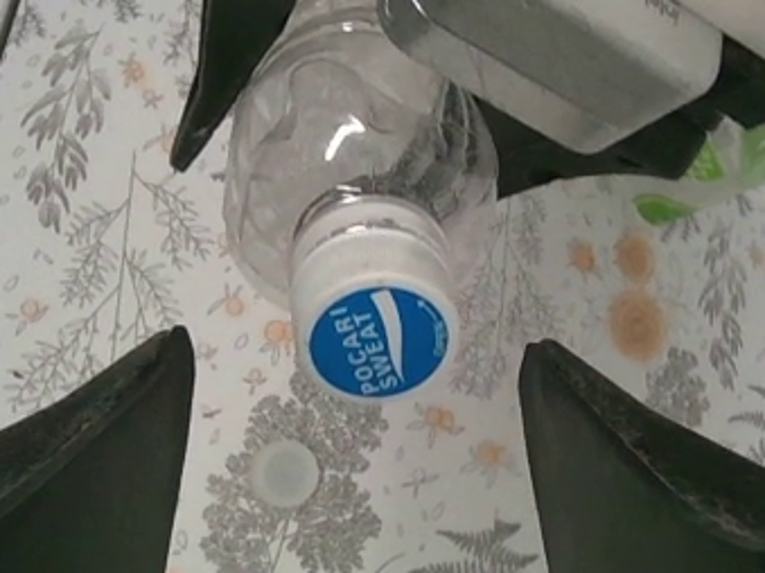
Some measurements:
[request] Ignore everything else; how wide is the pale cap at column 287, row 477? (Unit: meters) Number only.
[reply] 0.035
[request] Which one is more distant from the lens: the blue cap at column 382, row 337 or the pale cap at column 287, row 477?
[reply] pale cap
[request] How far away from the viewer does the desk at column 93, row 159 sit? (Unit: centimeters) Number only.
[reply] 43.9
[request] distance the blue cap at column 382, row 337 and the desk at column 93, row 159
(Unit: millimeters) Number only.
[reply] 322
